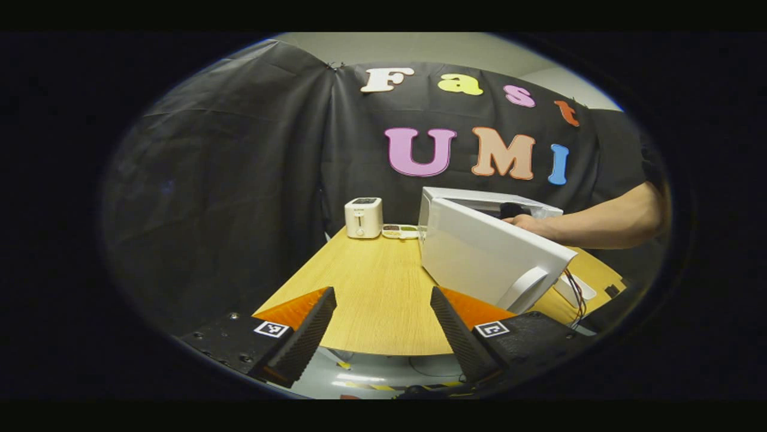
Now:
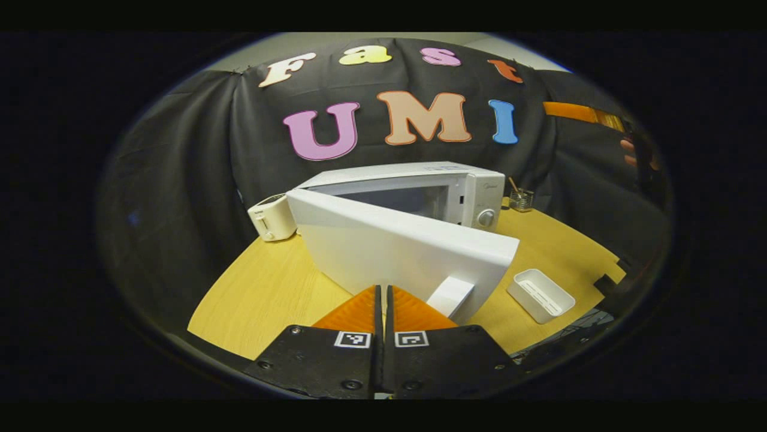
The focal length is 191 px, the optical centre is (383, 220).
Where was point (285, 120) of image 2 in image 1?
[387, 131]
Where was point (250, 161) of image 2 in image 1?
[343, 160]
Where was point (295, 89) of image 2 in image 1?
[398, 104]
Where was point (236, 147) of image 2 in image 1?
[330, 144]
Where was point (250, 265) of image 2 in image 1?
[342, 256]
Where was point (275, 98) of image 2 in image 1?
[378, 107]
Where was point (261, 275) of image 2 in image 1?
[360, 266]
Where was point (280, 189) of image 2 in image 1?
[367, 193]
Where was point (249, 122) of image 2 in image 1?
[349, 124]
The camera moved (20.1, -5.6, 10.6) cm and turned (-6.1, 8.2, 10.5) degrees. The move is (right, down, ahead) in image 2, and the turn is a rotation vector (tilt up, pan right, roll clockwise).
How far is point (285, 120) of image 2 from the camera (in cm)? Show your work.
Same point in image 1: (387, 131)
Lens distortion: too large to triangulate
Depth ≈ 56.0 cm
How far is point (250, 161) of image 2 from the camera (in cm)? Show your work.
Same point in image 1: (343, 160)
Lens distortion: too large to triangulate
Depth ≈ 60.4 cm
